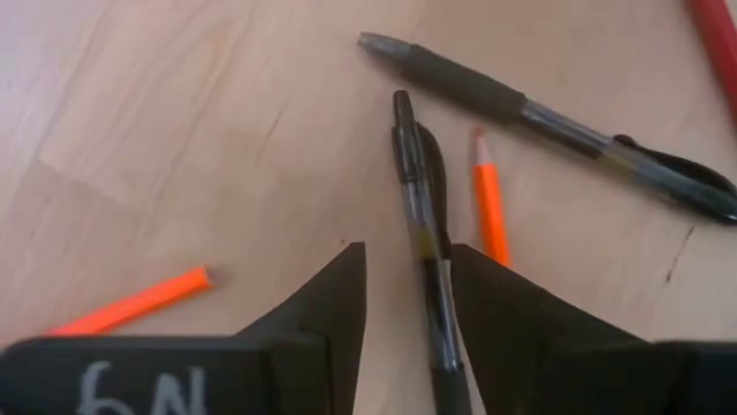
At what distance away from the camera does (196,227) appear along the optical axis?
12.3 cm

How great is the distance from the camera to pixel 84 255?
0.123 m

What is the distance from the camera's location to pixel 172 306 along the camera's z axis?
4.86 inches

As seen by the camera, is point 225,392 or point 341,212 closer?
point 225,392

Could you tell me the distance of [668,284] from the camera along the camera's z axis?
0.125m

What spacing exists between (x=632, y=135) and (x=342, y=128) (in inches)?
3.83

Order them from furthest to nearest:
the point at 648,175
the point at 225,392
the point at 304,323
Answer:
the point at 648,175
the point at 304,323
the point at 225,392

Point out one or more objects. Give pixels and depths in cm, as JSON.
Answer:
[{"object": "black pen", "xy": [418, 208], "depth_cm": 11.9}]

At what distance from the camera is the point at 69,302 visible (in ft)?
0.404

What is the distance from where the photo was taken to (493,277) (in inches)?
3.31

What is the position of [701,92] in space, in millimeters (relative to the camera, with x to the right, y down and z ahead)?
(112, -38, 124)

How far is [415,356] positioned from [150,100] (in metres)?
0.122

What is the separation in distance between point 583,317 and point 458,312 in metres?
0.037

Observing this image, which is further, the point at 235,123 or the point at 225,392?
the point at 235,123

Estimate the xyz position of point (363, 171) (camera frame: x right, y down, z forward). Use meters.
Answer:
(-0.002, -0.012, 0.124)

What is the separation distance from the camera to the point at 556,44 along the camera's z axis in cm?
12.4

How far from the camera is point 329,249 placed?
0.406 feet

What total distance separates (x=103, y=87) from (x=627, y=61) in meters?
0.174
